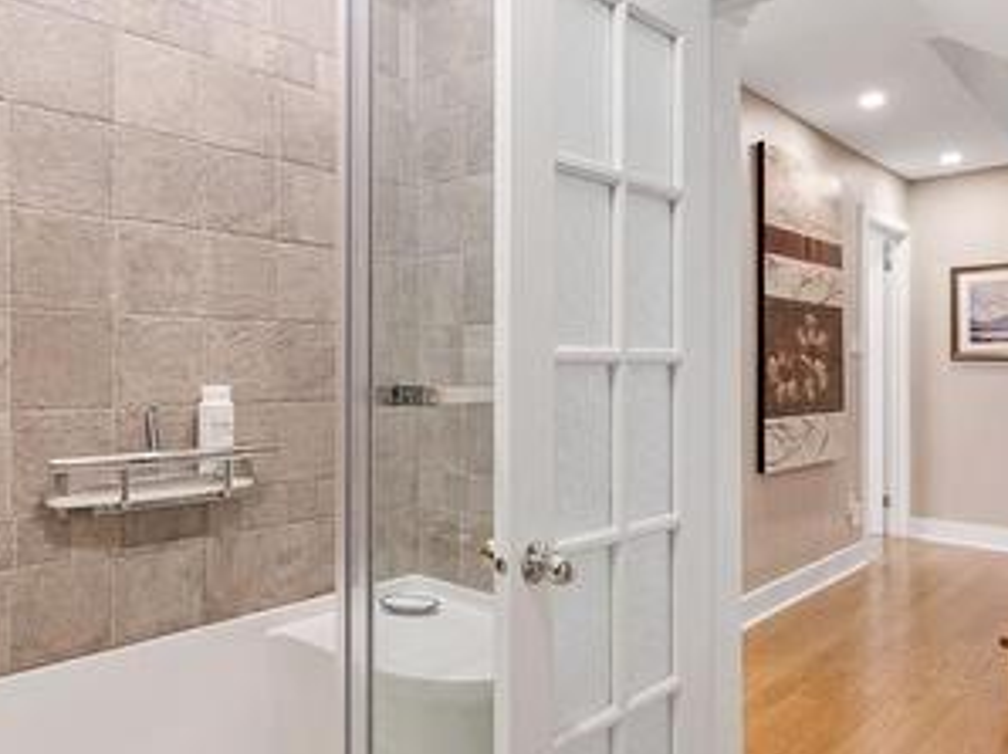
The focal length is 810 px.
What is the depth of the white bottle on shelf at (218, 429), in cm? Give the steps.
Endpoints: (215, 384), (215, 475)
Physical span ~ 24.3 cm
Apparent span = 475 - 384 = 91 px
Depth = focal length * physical span / apparent span = 810 * 24.3 / 91 = 216.3 cm
